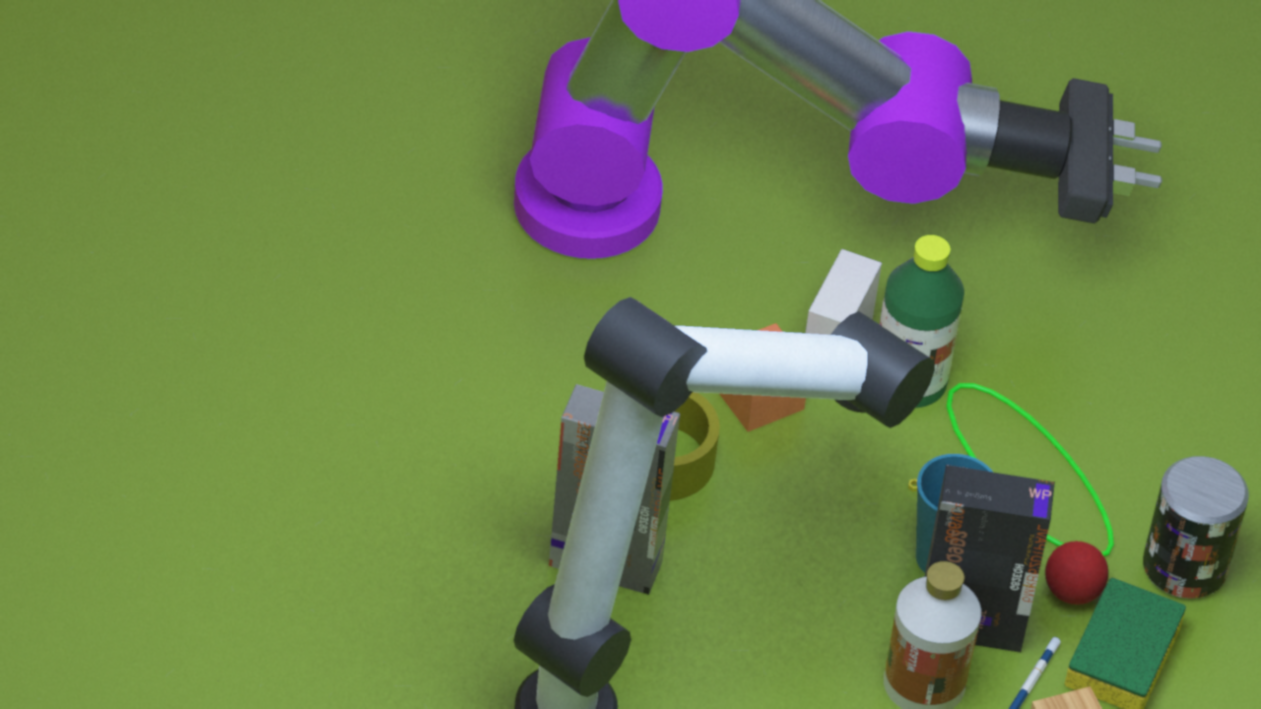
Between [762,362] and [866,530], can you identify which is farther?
[866,530]

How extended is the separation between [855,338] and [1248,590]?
54.8 cm

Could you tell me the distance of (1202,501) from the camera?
3.533m

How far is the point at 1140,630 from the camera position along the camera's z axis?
3539mm

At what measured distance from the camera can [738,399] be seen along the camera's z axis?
368.7 centimetres

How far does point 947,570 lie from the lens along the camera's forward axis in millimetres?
3422

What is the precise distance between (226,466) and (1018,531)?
2.282 feet

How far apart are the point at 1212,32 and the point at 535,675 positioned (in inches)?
41.64

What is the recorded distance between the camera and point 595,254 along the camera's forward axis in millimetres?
3811

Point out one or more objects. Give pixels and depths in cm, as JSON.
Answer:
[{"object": "box", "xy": [994, 546], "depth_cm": 345.4}, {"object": "ball", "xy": [1077, 572], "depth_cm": 355.3}]

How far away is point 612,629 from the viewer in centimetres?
335.4

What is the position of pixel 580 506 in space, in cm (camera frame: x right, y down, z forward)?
(-3.9, 11.9, 327.6)

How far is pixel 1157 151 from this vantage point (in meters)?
3.752

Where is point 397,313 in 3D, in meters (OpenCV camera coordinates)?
(-0.208, -0.037, 3.760)

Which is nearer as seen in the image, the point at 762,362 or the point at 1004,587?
the point at 762,362

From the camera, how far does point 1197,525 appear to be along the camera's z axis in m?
3.526

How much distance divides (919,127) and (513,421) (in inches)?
17.25

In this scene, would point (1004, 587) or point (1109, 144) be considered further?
point (1109, 144)
